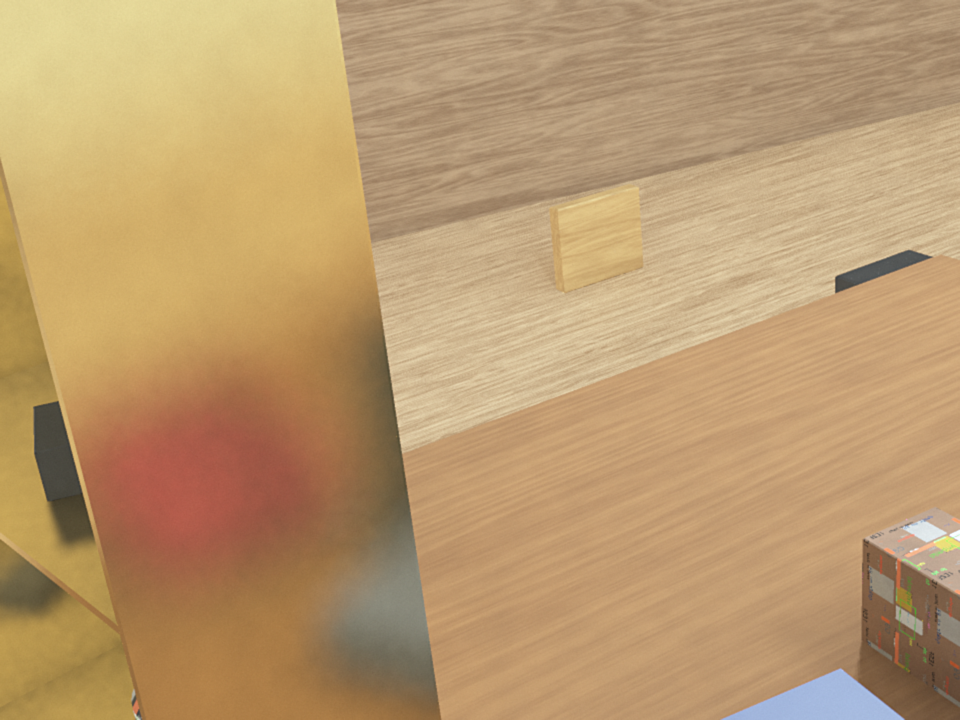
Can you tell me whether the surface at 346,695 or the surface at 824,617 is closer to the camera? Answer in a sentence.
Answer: It looks like the surface at 346,695 is nearer.
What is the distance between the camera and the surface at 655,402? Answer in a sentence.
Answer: The depth is 1.264 m.
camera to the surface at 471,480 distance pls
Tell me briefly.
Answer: Looks like 1.165 m.
